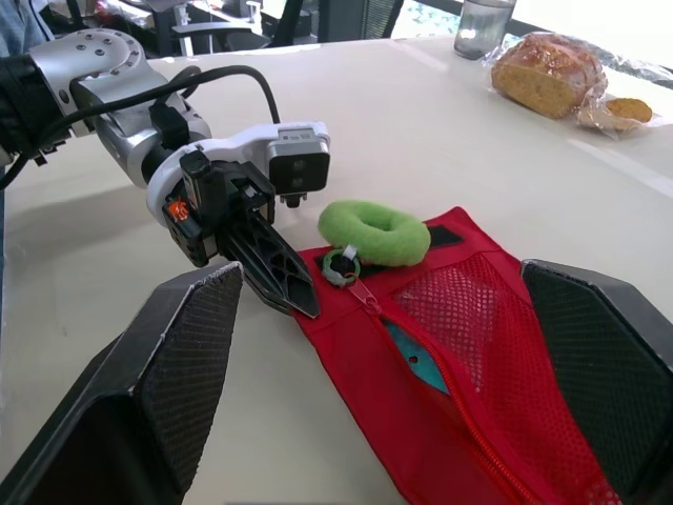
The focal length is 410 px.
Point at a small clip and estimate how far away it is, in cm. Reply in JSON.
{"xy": [343, 265], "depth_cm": 25.6}
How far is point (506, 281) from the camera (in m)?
0.282
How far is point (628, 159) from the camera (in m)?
0.465
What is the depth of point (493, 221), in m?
0.348
